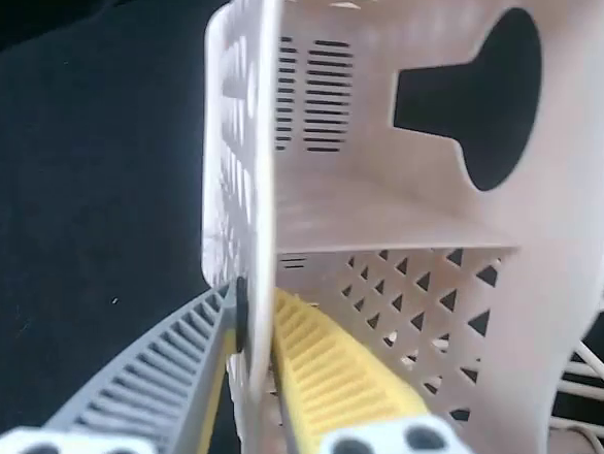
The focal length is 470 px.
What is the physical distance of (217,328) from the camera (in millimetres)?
105

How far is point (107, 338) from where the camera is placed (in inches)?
10.39

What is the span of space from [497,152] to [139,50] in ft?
0.717

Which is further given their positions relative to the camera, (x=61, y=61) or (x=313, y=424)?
(x=61, y=61)

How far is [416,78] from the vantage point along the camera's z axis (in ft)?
0.891

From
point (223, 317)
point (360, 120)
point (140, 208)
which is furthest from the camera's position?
point (140, 208)

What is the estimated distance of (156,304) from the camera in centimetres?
26.3

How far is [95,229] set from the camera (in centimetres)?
27.2

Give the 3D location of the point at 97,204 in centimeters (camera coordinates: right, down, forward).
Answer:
(-12.0, -1.3, 27.4)

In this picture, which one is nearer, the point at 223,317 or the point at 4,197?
the point at 223,317

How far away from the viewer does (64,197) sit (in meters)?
0.277

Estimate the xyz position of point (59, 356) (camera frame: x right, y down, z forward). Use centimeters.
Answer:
(-13.8, 7.3, 26.6)

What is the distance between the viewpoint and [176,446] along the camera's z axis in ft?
0.253

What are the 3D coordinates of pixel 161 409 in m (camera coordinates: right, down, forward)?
(-0.025, 0.032, 0.083)

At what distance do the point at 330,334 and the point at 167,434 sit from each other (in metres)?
0.040

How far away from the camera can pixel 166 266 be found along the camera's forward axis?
26.6cm

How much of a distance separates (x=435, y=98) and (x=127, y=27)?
0.191 meters

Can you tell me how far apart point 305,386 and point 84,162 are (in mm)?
239

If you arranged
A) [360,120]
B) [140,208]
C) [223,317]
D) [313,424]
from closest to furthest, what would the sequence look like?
1. [313,424]
2. [223,317]
3. [360,120]
4. [140,208]

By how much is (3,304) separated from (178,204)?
0.120 meters

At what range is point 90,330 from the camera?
0.871 feet

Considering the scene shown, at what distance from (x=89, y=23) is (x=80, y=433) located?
0.933 feet

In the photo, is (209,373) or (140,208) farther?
(140,208)
